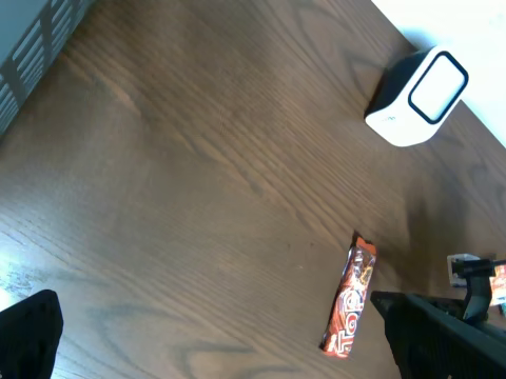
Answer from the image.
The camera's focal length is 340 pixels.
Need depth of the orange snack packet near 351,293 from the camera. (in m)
roughly 0.511 m
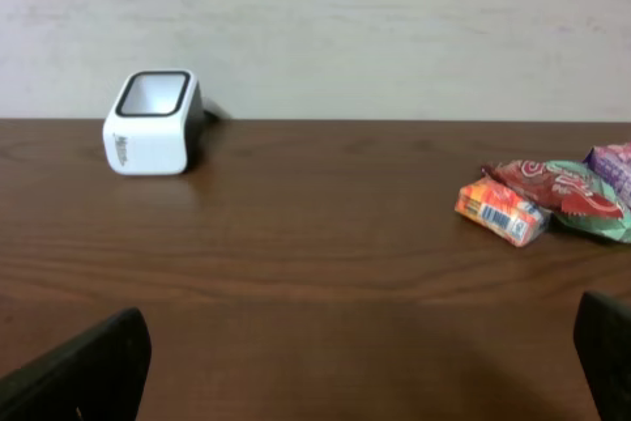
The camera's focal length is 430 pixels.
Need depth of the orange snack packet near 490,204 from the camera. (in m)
roughly 0.387 m
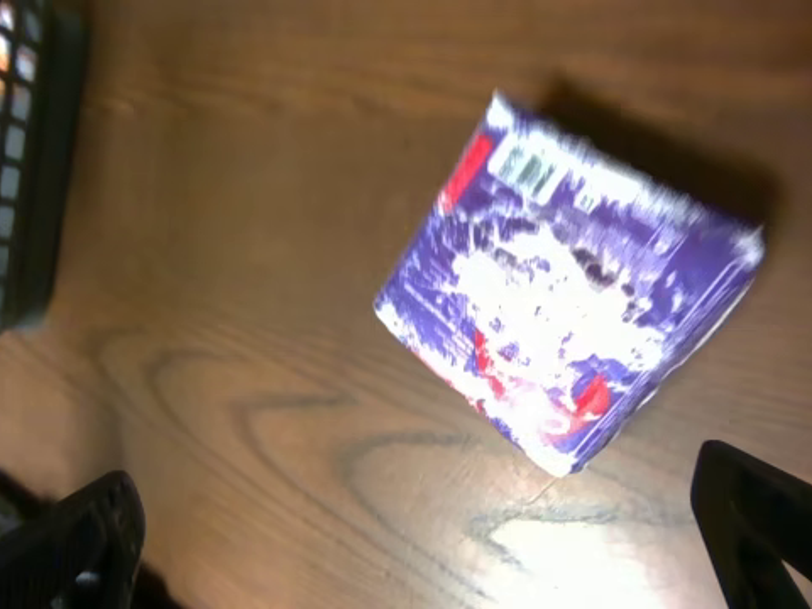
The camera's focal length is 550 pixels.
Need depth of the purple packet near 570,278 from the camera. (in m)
roughly 0.219 m
